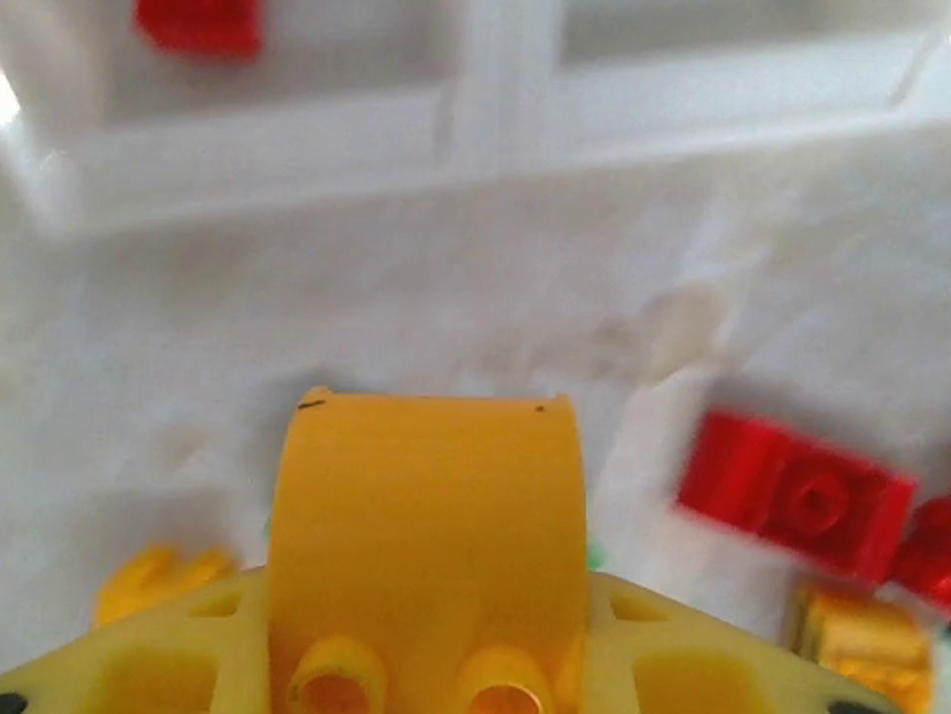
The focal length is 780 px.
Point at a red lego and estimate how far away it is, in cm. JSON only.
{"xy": [766, 480], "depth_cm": 21.1}
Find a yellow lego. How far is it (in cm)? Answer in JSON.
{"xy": [861, 638], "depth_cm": 21.2}
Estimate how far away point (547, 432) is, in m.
0.083
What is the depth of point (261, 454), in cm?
22.8
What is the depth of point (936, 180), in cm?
23.8
